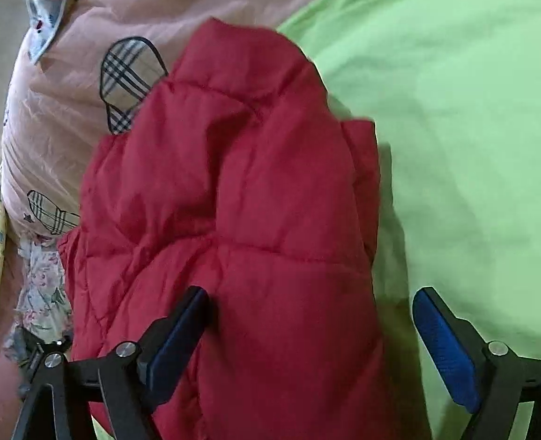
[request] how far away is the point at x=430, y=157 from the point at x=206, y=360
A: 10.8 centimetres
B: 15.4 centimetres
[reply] B
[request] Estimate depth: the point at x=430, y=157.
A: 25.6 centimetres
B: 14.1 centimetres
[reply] B
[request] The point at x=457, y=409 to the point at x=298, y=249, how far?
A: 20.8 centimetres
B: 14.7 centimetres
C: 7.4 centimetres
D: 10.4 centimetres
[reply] D
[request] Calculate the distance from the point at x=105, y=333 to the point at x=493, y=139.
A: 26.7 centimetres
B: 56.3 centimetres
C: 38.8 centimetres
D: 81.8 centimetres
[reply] A
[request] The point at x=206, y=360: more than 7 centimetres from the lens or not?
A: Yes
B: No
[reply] A
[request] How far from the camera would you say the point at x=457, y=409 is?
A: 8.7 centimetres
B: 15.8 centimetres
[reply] A
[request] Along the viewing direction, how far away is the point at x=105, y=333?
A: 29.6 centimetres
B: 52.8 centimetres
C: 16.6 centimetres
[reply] C
